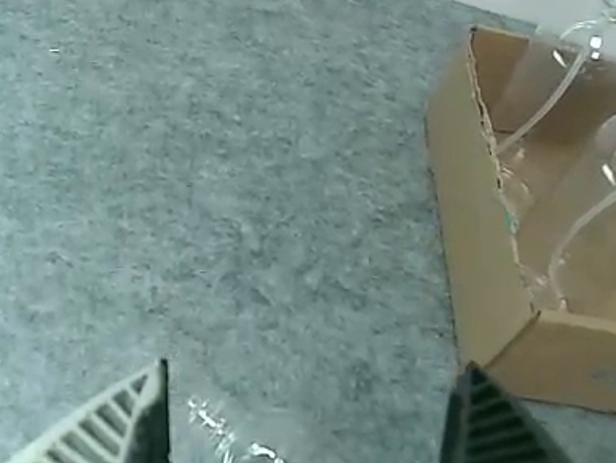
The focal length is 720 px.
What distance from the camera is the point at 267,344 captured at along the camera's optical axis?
0.930ft

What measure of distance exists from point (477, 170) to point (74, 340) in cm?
19.0

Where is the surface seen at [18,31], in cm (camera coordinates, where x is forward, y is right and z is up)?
(36.5, -14.8, 10.2)

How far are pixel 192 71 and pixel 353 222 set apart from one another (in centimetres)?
12.1

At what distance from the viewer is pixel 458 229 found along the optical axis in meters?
0.33

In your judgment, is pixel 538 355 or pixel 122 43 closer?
pixel 538 355

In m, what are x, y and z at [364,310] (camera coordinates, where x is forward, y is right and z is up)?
(0.306, 0.024, -0.034)

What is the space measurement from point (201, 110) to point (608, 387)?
22.1 cm

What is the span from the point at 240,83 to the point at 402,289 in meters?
0.14

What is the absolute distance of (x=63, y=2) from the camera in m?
0.39

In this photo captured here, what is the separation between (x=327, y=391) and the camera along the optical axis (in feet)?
0.91

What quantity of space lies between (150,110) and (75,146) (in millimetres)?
44

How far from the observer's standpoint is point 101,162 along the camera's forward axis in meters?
0.32

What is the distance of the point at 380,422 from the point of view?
27.4 cm

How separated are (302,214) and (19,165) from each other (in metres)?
0.13

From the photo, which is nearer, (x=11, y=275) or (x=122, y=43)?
(x=11, y=275)

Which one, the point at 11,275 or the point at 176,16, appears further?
the point at 176,16

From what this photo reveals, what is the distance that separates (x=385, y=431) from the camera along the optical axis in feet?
0.89

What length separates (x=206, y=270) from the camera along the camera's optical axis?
0.30 m

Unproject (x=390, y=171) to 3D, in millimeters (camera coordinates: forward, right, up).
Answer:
(369, 41, 30)

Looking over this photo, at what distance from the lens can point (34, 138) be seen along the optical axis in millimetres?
321
